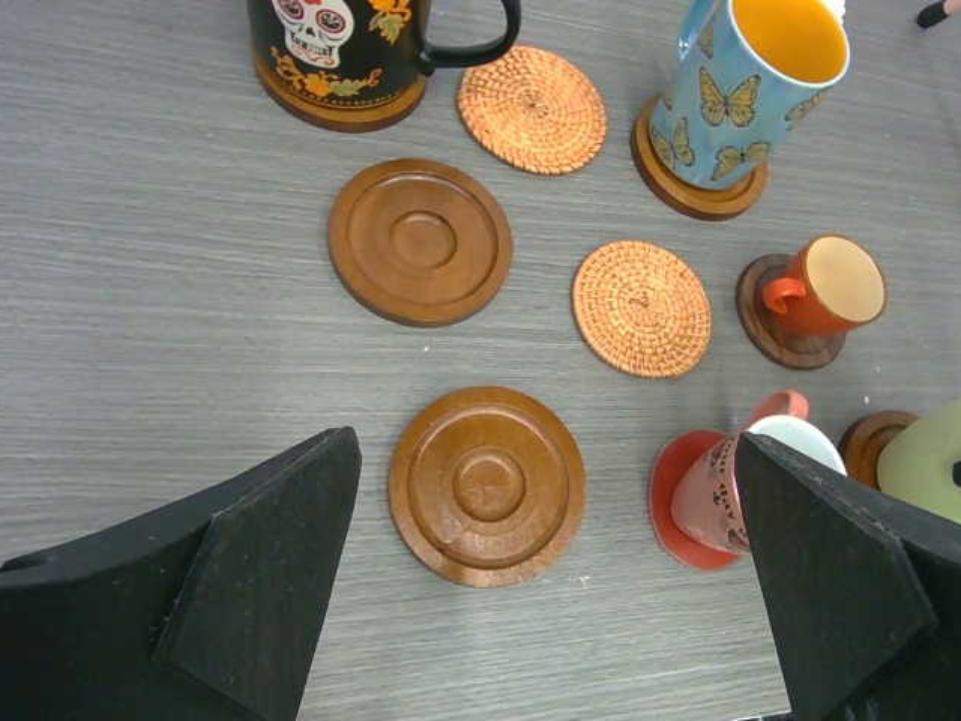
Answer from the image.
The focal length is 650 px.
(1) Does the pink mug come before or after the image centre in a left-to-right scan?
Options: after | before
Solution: after
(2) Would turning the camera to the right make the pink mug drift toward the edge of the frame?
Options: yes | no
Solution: no
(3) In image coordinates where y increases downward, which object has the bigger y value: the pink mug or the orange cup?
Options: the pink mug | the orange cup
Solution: the pink mug
